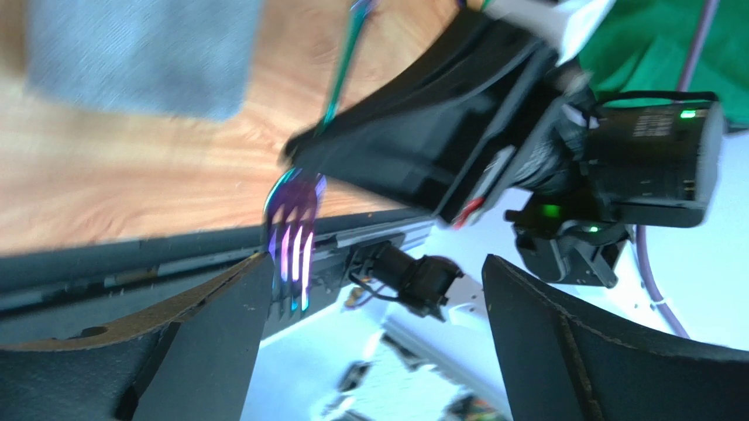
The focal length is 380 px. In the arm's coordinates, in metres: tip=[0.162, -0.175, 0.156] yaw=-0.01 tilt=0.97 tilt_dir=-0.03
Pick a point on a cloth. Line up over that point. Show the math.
Cloth: pixel (131, 56)
Spot straight below the gripper: (145, 122)
Offset right in the picture: about 0.000 m
Offset up in the picture: about 0.046 m
Picture right, in the arm's axes = (cos(yaw), sin(yaw)) = (cos(-0.01), sin(-0.01)) = (1.000, -0.010)
Picture up, in the arm's axes = (-sin(yaw), cos(yaw)) = (0.010, 1.000)
Move = offset right * picture right + offset up * picture up = 0.000 * (1.000, -0.010) + 0.046 * (0.010, 1.000) = (0.000, 0.046) m
Target = tip + move = (0.162, -0.175) + (0.000, 0.046) = (0.162, -0.129) m
Length of the move = sqrt(0.000^2 + 0.046^2) = 0.046 m
Already lined up (within 0.02 m)? 0.046 >= 0.02, so no
